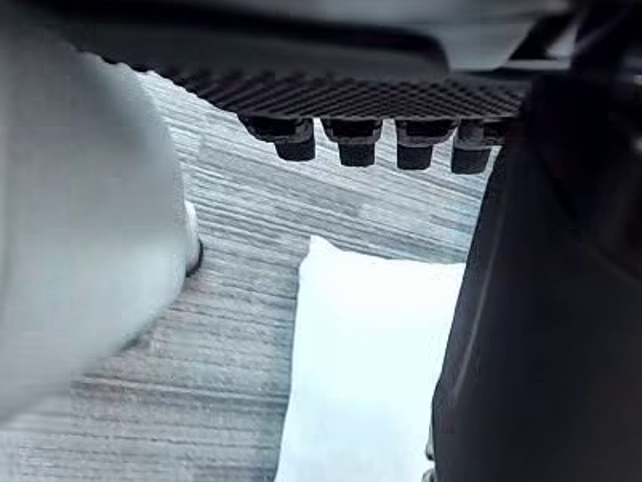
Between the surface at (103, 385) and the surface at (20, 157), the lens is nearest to the surface at (20, 157).
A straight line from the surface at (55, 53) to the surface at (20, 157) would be 3.1 centimeters long.
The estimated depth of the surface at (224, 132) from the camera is 57.7 centimeters.
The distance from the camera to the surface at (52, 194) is 16.7 centimeters.
